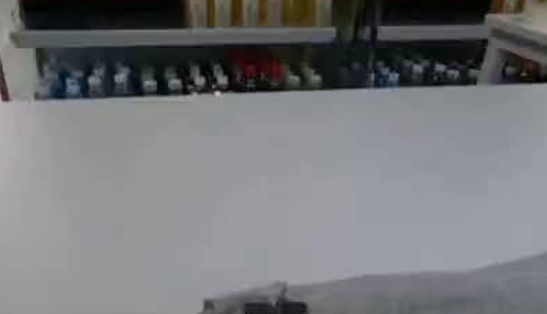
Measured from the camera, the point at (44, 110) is 524 millimetres away.
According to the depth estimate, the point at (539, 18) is 1235 millimetres from the camera.
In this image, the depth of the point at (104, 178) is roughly 392 millimetres.
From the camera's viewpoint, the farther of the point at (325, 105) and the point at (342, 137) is the point at (325, 105).
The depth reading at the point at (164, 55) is 1493 millimetres.
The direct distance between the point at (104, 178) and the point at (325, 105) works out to 301 millimetres.
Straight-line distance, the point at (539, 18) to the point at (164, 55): 1067 millimetres.
